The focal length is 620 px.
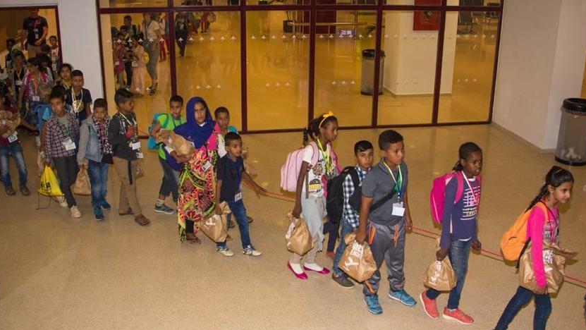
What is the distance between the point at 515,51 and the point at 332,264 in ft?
21.1

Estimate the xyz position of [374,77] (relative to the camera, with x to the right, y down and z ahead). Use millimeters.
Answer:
(1472, -1594, 11266)

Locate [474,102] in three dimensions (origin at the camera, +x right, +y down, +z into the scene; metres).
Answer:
(3.54, -1.22, 12.12)

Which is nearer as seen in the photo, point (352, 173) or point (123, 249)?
point (352, 173)

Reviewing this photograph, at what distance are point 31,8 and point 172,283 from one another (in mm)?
5789

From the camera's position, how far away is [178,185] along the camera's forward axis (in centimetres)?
708

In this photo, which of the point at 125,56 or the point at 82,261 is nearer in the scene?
the point at 82,261

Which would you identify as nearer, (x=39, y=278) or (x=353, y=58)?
(x=39, y=278)

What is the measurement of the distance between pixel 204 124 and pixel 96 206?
2123 millimetres

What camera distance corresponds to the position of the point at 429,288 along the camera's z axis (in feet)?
18.2

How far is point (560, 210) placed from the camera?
25.6ft

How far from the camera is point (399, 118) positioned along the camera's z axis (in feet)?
38.9

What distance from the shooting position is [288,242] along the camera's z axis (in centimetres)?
571

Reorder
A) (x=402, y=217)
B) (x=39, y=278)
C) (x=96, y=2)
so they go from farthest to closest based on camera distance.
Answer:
(x=96, y=2) > (x=39, y=278) > (x=402, y=217)

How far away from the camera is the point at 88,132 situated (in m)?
6.87

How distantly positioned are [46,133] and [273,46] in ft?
16.3

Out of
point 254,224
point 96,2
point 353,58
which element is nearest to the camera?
point 254,224

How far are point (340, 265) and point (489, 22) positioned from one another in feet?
25.7

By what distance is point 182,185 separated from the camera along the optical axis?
6.27 metres

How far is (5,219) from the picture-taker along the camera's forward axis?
293 inches

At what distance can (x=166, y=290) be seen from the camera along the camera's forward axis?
5.90 metres

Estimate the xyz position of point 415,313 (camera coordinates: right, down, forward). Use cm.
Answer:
(109, 132, 552)

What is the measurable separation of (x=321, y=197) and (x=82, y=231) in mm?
3094
